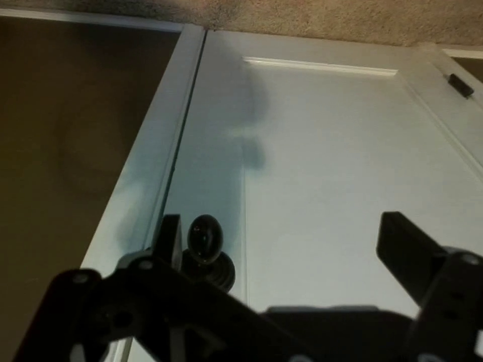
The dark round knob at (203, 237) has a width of 3 centimeters.
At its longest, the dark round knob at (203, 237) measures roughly 5 centimeters.
